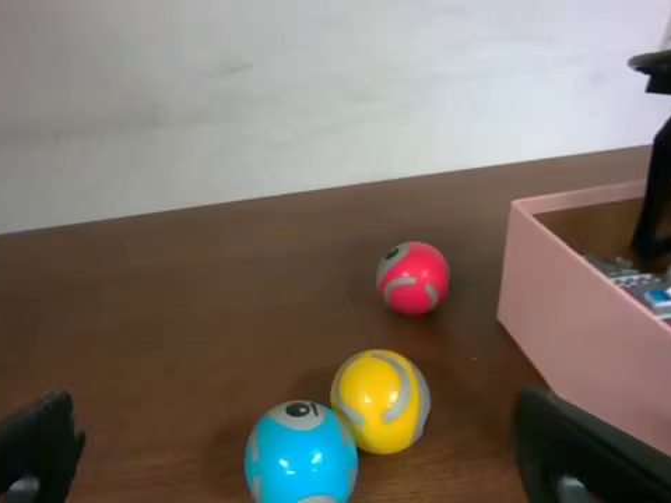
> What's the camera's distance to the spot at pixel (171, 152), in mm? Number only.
574
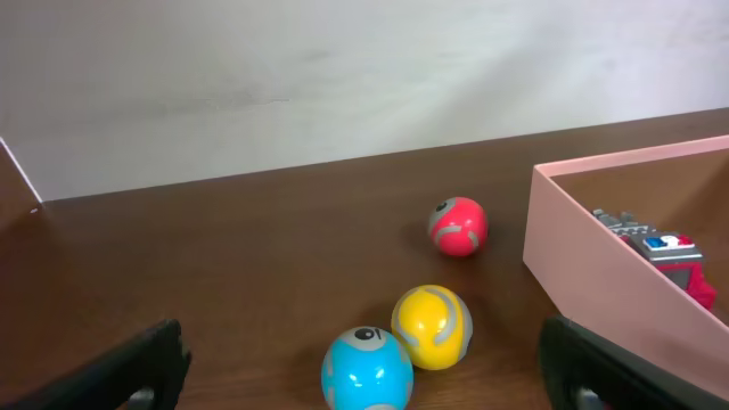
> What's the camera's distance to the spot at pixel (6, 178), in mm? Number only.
590
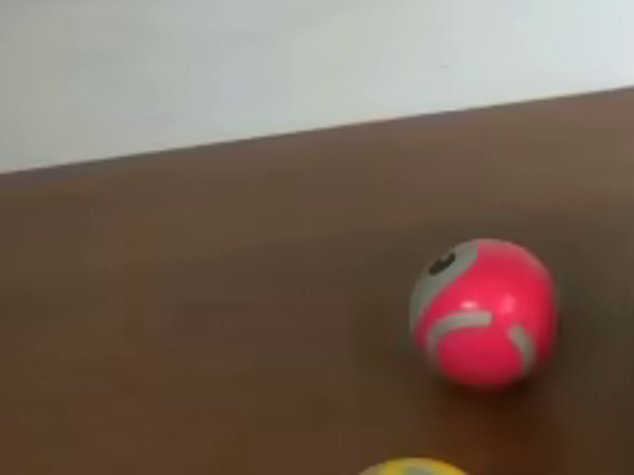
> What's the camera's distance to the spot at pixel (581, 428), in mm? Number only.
358
